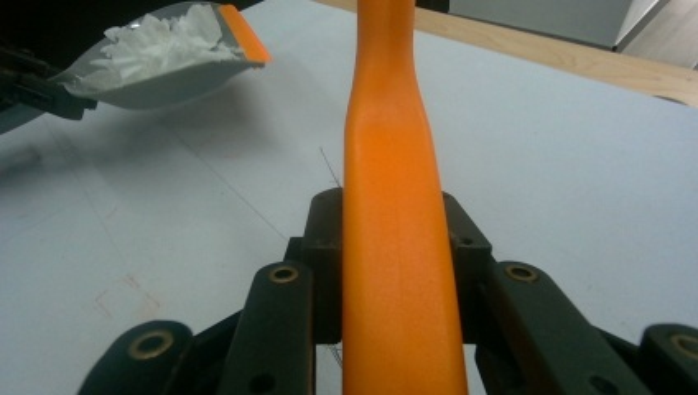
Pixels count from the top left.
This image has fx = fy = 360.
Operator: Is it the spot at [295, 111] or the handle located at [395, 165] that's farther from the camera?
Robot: spot at [295, 111]
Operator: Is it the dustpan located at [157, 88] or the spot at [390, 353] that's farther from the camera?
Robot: dustpan located at [157, 88]
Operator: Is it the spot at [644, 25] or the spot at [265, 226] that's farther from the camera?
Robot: spot at [644, 25]
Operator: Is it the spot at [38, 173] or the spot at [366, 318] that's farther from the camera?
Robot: spot at [38, 173]
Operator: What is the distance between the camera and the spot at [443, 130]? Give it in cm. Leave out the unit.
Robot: 30.3
